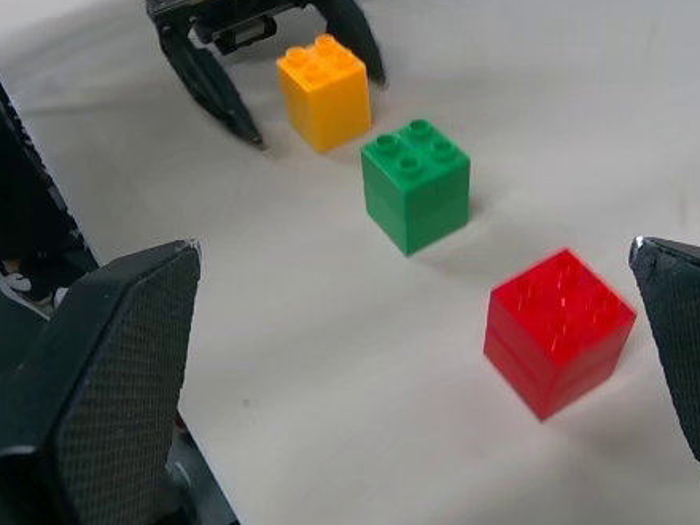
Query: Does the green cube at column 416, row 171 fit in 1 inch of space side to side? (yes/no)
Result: no
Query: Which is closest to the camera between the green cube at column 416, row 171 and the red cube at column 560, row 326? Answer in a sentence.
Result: In this photo, of the green cube at column 416, row 171 and the red cube at column 560, row 326, the one closer to the camera is the red cube.
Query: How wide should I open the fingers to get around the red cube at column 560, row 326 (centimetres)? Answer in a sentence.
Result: The width of the red cube at column 560, row 326 is 4 centimetres.
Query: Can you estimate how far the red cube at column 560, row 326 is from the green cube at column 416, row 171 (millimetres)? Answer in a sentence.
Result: A string stretched from the green cube at column 416, row 171 to the red cube at column 560, row 326 would measure 76 millimetres.
